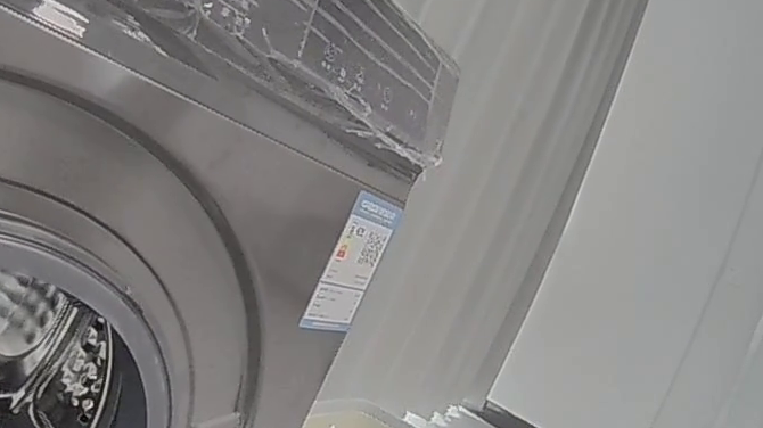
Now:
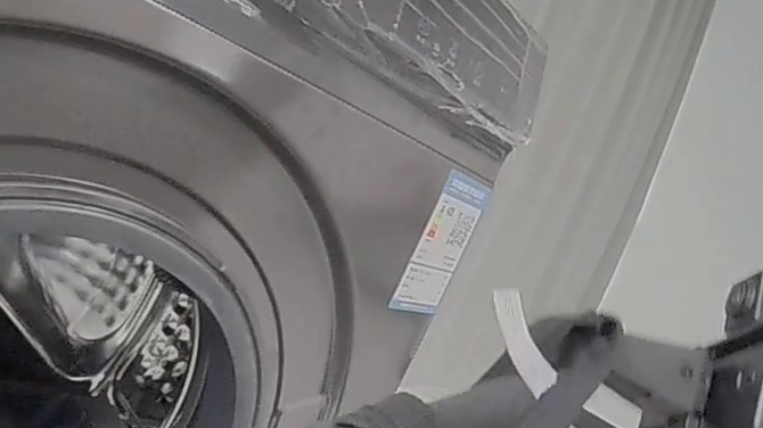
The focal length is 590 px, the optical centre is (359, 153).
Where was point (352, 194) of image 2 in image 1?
[260, 218]
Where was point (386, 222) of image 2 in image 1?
[296, 245]
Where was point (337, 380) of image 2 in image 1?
[250, 398]
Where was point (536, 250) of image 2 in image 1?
[463, 264]
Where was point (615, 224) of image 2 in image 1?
[542, 234]
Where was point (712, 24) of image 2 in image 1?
[639, 39]
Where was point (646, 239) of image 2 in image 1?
[573, 248]
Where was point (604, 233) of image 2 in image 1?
[531, 243]
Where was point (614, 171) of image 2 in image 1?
[541, 182]
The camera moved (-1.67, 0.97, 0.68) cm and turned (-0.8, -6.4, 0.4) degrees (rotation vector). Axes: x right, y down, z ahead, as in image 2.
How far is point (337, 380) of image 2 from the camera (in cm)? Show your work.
Match in image 1: (250, 398)
Lens distortion: too large to triangulate
Depth by eye ≈ 41.0 cm
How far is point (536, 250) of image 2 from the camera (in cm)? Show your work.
Match in image 1: (463, 264)
Lens distortion: small
Corrected for the turn = (463, 264) rotated by (0.8, 6.4, -0.4) degrees = (533, 257)
Disparity in y = 257 - 250 = 7 px, too small to triangulate
Depth by eye ≈ 177.7 cm
